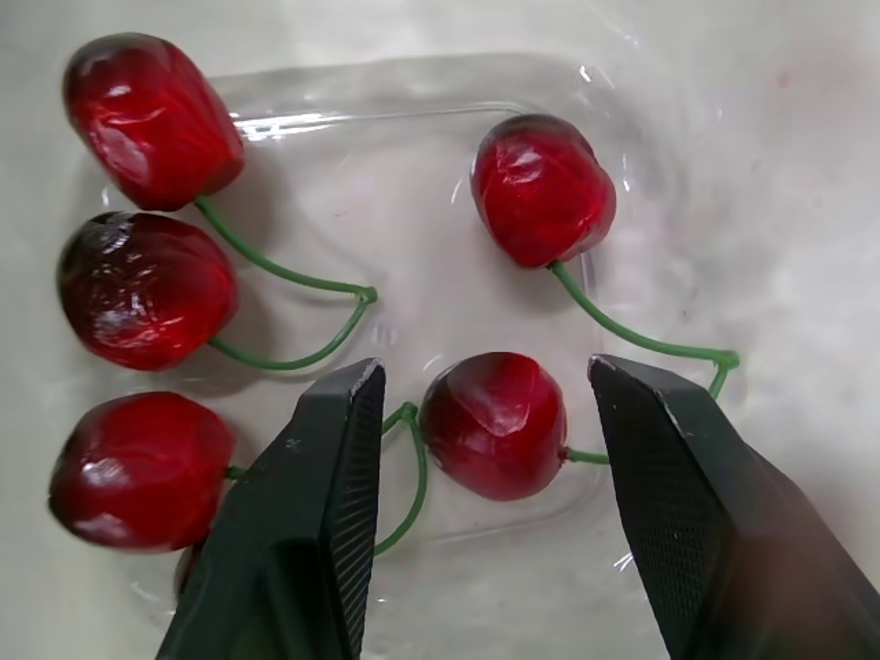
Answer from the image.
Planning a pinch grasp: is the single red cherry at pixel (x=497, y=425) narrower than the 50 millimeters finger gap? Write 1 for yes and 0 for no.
1
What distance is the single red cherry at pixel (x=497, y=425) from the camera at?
It's 0.099 meters away.
